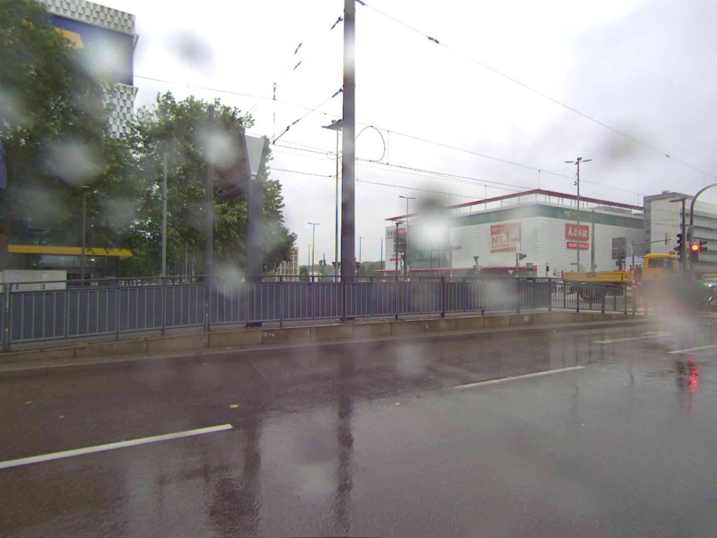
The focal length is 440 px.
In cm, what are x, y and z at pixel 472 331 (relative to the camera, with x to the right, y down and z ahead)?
(266, 141, 1047)

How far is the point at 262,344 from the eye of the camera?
771 centimetres

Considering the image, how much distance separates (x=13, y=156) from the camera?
30606 millimetres

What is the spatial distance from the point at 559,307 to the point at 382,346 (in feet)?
23.6

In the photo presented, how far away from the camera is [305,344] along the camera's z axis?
26.7 feet

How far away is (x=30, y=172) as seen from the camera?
2818 cm

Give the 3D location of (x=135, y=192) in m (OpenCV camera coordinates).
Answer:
(-16.48, -5.42, 31.83)

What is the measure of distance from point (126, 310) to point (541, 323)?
1011cm

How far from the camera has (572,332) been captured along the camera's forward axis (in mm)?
13734

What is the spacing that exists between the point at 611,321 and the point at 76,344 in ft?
46.9

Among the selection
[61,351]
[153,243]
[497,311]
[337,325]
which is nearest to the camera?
[61,351]

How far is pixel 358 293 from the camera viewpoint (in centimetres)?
953

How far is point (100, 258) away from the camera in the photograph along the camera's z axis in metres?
50.0

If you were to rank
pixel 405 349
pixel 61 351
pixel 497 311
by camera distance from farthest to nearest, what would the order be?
pixel 497 311 > pixel 405 349 > pixel 61 351

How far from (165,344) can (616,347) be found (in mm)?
14749

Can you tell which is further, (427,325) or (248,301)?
(427,325)

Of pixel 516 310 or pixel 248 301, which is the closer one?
pixel 248 301

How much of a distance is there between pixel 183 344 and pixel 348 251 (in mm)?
4005

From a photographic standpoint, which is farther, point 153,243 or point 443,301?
point 153,243

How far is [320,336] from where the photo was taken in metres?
8.64

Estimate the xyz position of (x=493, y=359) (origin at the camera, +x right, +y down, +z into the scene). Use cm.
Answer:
(353, 228, 1174)

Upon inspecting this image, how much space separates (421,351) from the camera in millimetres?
10129

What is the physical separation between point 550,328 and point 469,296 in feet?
8.21
